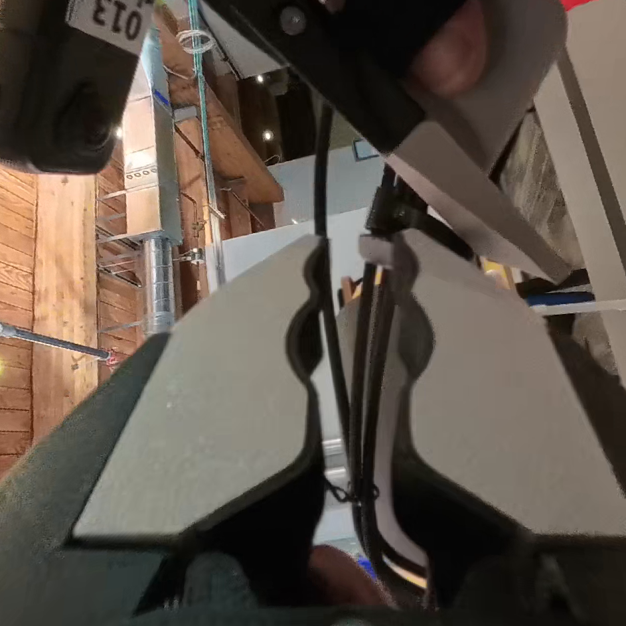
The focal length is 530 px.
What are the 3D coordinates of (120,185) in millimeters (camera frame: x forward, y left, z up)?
(4898, 1693, 1159)

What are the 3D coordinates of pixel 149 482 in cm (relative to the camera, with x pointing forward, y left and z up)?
(7.2, 2.0, -2.1)

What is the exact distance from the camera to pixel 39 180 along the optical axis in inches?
155.35

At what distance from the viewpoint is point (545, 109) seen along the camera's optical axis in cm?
73.0

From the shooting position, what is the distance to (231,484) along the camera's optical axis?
0.07 meters

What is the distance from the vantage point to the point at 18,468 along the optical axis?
0.248ft

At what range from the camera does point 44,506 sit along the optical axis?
0.232 feet

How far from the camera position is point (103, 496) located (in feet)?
0.23

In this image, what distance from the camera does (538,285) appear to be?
2078 millimetres

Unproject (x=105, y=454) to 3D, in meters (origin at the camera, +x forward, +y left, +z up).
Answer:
(0.076, 0.027, -0.019)

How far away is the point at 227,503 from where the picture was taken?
0.07 m

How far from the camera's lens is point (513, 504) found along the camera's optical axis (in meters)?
0.07
